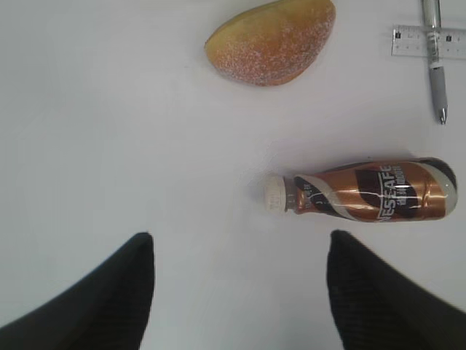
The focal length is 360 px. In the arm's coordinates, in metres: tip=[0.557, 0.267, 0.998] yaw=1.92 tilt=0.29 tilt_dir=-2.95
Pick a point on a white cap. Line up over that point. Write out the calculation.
White cap: at (275, 189)
Where the gripper would land: (225, 175)
Error right in the image ≈ 0.044 m
Error up in the image ≈ -0.008 m
Image right, in the arm's axes = (cos(yaw), sin(yaw)) = (cos(1.92), sin(1.92)) = (-0.342, 0.940)
Image up, in the arm's axes = (-sin(yaw), cos(yaw)) = (-0.940, -0.342)
Move = error right * image right + error up * image up = 0.044 * (-0.342, 0.940) + (-0.008) * (-0.940, -0.342) = (-0.008, 0.044) m
Goal = tip + move = (0.557, 0.267) + (-0.008, 0.044) = (0.549, 0.311) m
Distance to move = sqrt((-0.008)^2 + 0.044^2) = 0.045 m
Lined up before moving (within 0.02 m)? 0.045 >= 0.02, so no
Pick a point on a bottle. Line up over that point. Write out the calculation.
Bottle: at (415, 189)
Where the gripper would land: (225, 175)
Error right in the image ≈ 0.160 m
Error up in the image ≈ -0.004 m
Image right, in the arm's axes = (cos(yaw), sin(yaw)) = (cos(1.92), sin(1.92)) = (-0.342, 0.940)
Image up, in the arm's axes = (-sin(yaw), cos(yaw)) = (-0.940, -0.342)
Move = error right * image right + error up * image up = 0.160 * (-0.342, 0.940) + (-0.004) * (-0.940, -0.342) = (-0.051, 0.152) m
Goal = tip + move = (0.557, 0.267) + (-0.051, 0.152) = (0.506, 0.419) m
Distance to move = sqrt((-0.051)^2 + 0.152^2) = 0.160 m
Lined up before moving (within 0.02 m)? 0.160 >= 0.02, so no
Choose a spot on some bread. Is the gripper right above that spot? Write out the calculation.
Bread: at (267, 44)
Where the gripper would land: (225, 175)
Error right in the image ≈ 0.031 m
Error up in the image ≈ 0.112 m
Image right, in the arm's axes = (cos(yaw), sin(yaw)) = (cos(1.92), sin(1.92)) = (-0.342, 0.940)
Image up, in the arm's axes = (-sin(yaw), cos(yaw)) = (-0.940, -0.342)
Move = error right * image right + error up * image up = 0.031 * (-0.342, 0.940) + 0.112 * (-0.940, -0.342) = (-0.116, -0.009) m
Goal = tip + move = (0.557, 0.267) + (-0.116, -0.009) = (0.441, 0.258) m
Distance to move = sqrt((-0.116)^2 + (-0.009)^2) = 0.116 m
Lined up (within 0.02 m)? 0.116 >= 0.02, so no
